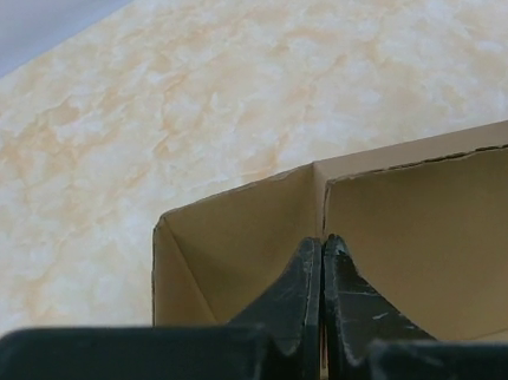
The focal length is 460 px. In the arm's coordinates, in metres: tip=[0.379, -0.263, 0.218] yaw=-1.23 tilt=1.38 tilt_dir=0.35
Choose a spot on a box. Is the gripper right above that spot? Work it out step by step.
Box: at (490, 250)
Where the gripper would land: (339, 354)
Offset right in the image ~ 0.083 m
Offset up in the image ~ 0.035 m
Image right, in the arm's axes = (cos(yaw), sin(yaw)) = (cos(-1.23), sin(-1.23)) = (0.334, -0.942)
Image up, in the arm's axes = (-sin(yaw), cos(yaw)) = (0.942, 0.334)
Move = offset right * image right + offset up * image up = 0.083 * (0.334, -0.942) + 0.035 * (0.942, 0.334) = (0.061, -0.066) m
Goal = tip + move = (0.379, -0.263) + (0.061, -0.066) = (0.440, -0.329) m
Distance to move = sqrt(0.061**2 + (-0.066)**2) = 0.090 m
Lined up (within 0.02 m)? 0.090 >= 0.02, so no
